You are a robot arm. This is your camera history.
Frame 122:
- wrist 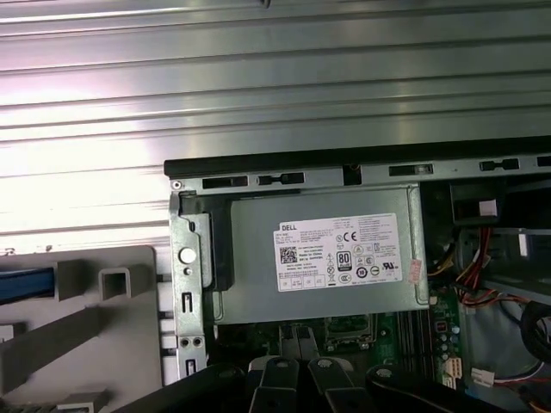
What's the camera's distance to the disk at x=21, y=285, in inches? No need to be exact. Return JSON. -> {"estimate_in": 11}
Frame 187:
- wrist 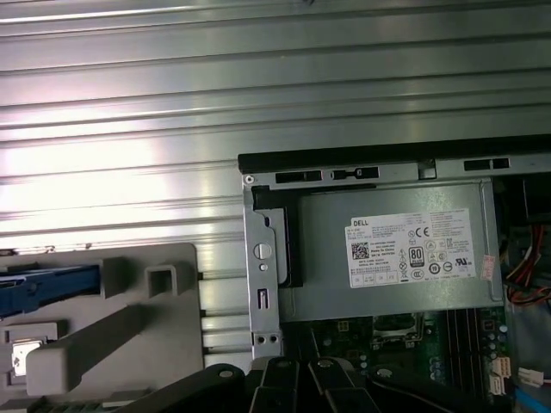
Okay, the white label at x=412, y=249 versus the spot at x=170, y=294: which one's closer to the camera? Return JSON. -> {"estimate": "white label at x=412, y=249"}
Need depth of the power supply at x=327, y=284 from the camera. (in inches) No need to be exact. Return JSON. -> {"estimate_in": 8}
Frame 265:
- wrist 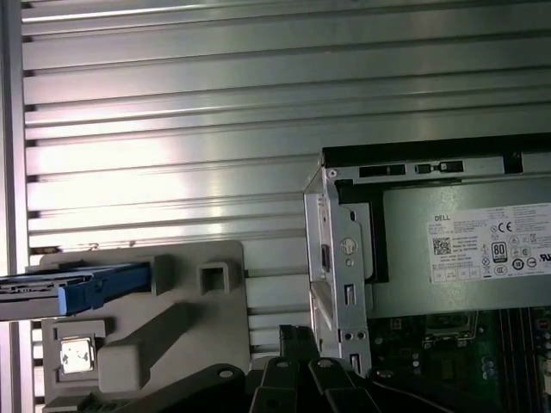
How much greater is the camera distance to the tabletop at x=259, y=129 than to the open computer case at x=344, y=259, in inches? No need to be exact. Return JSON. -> {"estimate_in": 7}
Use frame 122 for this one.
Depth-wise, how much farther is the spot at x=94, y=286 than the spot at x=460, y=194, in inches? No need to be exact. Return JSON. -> {"estimate_in": 6}
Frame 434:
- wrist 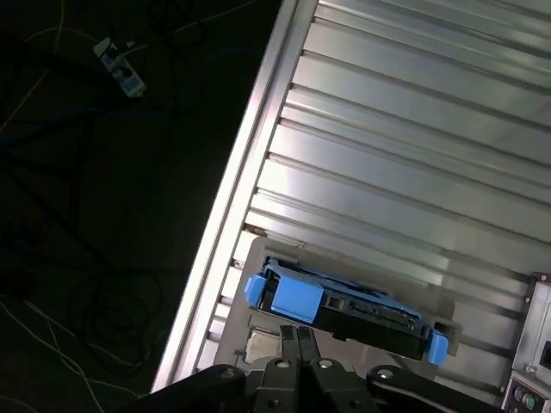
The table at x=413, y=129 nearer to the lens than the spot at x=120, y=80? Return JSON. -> {"estimate": true}
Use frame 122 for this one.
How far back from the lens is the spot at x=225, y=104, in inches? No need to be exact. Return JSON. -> {"estimate_in": 15}
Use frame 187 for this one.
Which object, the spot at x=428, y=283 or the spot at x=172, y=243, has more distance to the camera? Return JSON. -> {"estimate": "spot at x=172, y=243"}
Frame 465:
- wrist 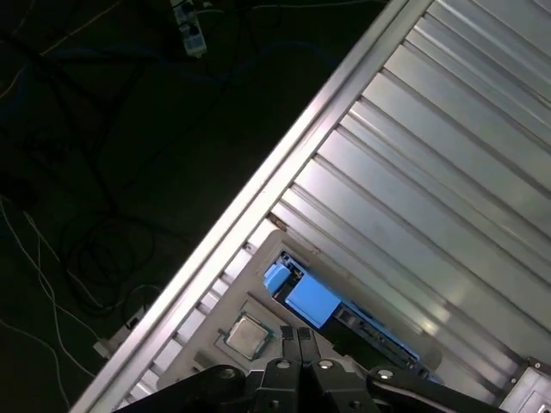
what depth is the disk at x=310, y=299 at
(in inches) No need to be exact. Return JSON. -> {"estimate_in": 8}
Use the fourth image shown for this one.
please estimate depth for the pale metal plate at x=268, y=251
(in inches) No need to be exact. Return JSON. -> {"estimate_in": 14}
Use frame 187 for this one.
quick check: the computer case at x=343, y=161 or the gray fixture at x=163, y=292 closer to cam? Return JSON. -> {"estimate": "computer case"}
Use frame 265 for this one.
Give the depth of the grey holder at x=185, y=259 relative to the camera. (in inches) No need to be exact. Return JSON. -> {"estimate_in": 14}
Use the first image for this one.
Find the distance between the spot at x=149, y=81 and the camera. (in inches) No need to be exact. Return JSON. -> {"estimate_in": 15}
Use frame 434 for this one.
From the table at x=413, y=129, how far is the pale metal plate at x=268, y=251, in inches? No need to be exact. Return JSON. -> {"estimate_in": 8}
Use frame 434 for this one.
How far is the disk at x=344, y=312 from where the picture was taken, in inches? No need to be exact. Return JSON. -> {"estimate_in": 8}
